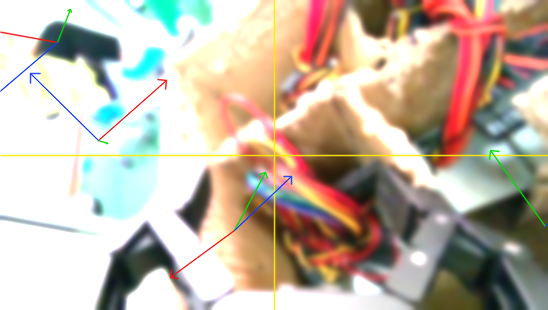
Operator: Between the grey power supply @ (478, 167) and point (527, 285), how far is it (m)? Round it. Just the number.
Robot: 0.15
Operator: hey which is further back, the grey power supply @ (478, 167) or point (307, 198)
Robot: grey power supply @ (478, 167)
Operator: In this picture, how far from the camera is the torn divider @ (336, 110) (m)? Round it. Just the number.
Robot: 0.17
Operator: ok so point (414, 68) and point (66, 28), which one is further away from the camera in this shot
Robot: point (66, 28)
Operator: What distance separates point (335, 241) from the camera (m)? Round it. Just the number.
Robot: 0.18
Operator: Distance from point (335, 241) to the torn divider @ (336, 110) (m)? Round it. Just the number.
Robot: 0.08
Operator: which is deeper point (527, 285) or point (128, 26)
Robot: point (128, 26)
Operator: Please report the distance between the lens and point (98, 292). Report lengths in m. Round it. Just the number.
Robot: 0.07
